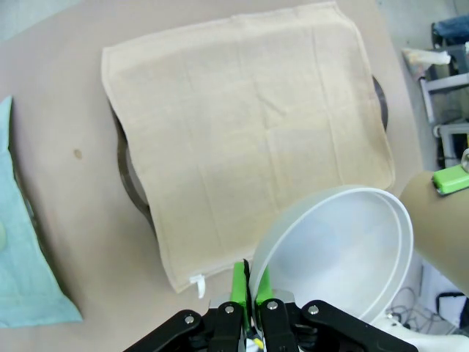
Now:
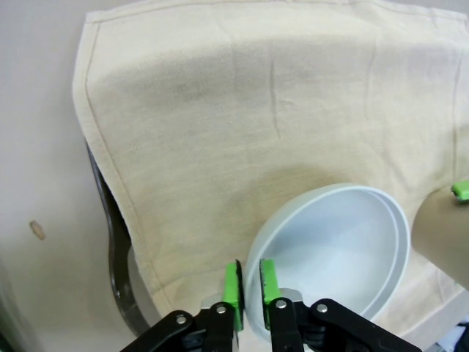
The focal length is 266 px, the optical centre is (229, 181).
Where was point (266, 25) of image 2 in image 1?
[170, 44]
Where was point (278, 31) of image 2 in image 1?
[175, 46]
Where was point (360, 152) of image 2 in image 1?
[231, 97]
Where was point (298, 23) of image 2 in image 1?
[187, 39]
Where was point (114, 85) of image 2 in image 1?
[103, 81]
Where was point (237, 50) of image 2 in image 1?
[155, 59]
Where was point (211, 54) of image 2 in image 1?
[144, 63]
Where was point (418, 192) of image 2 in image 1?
[287, 117]
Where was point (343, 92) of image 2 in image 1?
[215, 67]
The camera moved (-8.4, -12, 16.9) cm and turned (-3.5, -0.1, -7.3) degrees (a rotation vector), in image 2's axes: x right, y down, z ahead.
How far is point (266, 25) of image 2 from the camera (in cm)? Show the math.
In image 1: (170, 44)
Lens distortion: too large to triangulate
Depth by eye ≈ 16.1 cm
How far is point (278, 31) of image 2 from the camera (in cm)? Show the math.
In image 1: (175, 46)
Lens distortion: too large to triangulate
Depth by eye ≈ 16.2 cm
